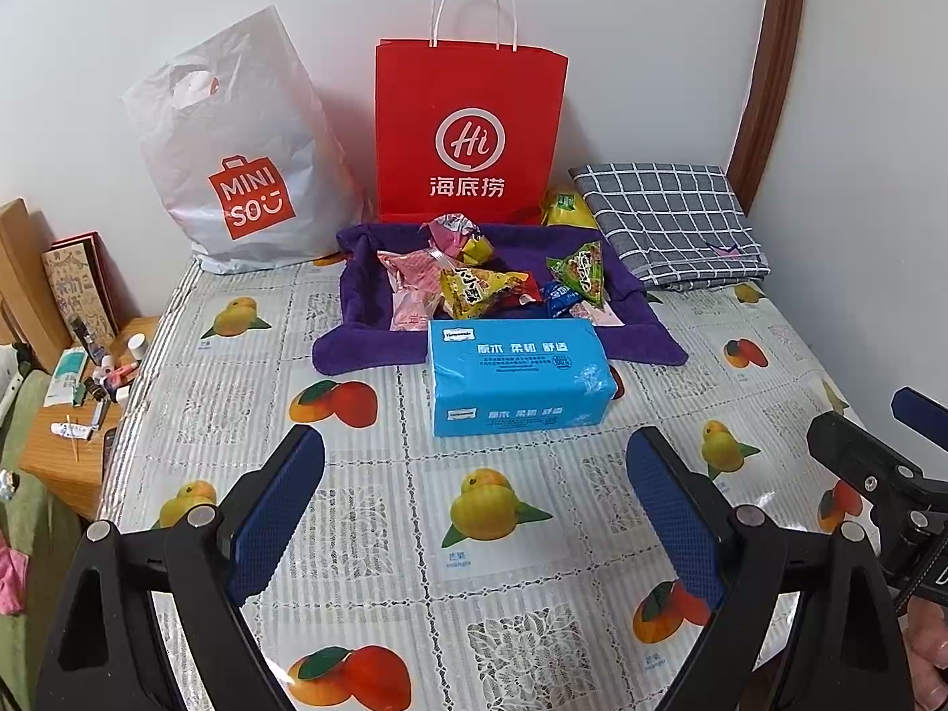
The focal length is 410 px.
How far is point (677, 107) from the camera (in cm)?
60.1
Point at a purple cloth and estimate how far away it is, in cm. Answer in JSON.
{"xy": [361, 343], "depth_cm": 37.3}
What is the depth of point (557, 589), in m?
0.246
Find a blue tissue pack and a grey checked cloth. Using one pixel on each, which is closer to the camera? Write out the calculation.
Blue tissue pack: pixel (499, 373), depth ~ 32.3 cm
Grey checked cloth: pixel (677, 226), depth ~ 59.3 cm
Compare the depths: 32.3 < 59.3
Closer: blue tissue pack
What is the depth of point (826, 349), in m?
0.543
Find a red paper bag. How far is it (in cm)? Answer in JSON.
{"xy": [465, 114], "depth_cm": 43.9}
